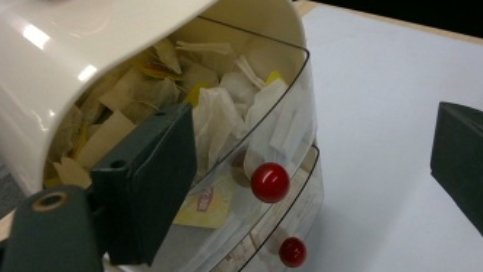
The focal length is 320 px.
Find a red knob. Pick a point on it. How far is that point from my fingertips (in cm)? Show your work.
Where the fingertips would meet: at (316, 117), depth ≈ 11.4 cm
Red knob: at (292, 252), depth ≈ 19.3 cm
Forward = object depth − fingertip depth = 19.3 − 11.4 = 7.9 cm
Right of the fingertips ≈ -0.7 cm
Down from the fingertips ≈ 8.8 cm
Straight-line distance = √(forward² + right² + down²) = √(7.9² + (-0.7)² + 8.8²) = 11.8 cm
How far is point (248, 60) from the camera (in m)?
0.182
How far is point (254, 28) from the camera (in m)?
0.172
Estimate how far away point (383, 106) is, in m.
0.351
